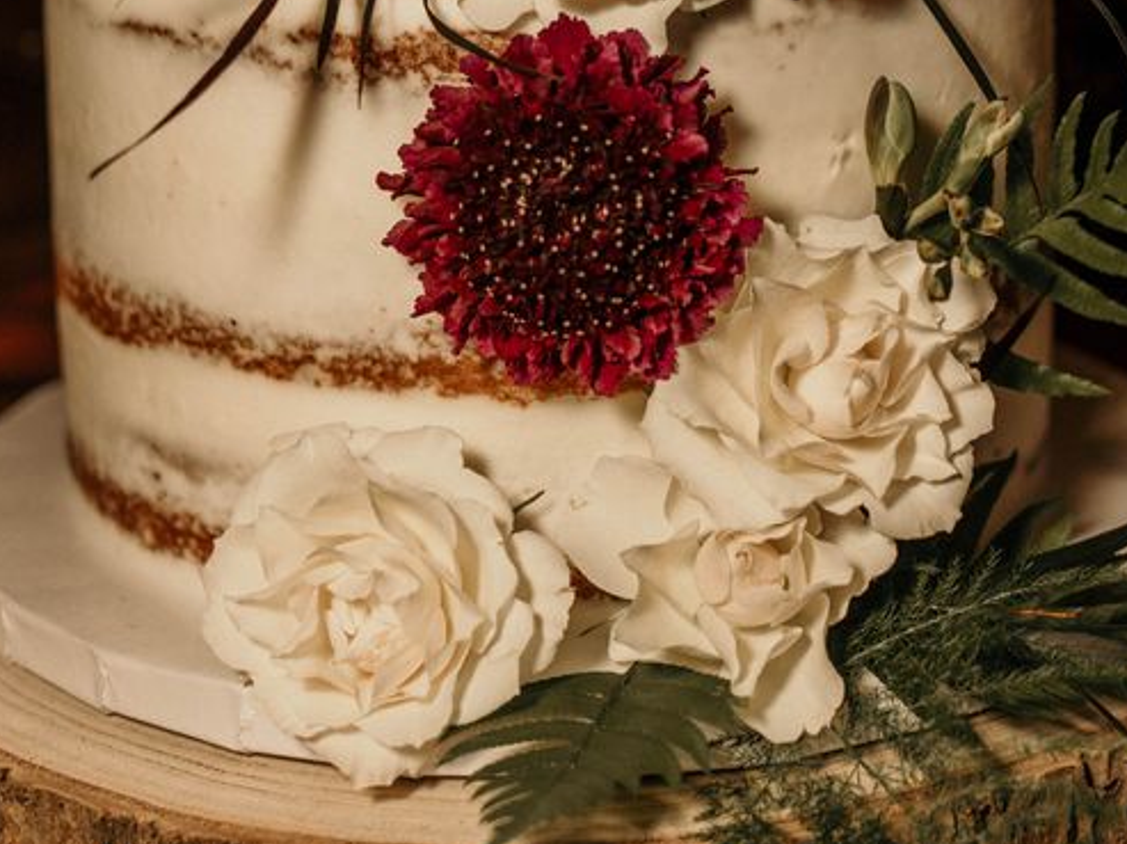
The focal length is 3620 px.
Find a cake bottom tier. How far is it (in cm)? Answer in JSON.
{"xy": [305, 218], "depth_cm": 72.7}
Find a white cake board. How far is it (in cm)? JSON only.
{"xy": [154, 602], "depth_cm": 75.9}
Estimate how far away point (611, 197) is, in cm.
67.8
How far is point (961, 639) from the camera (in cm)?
70.4
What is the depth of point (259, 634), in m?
0.691
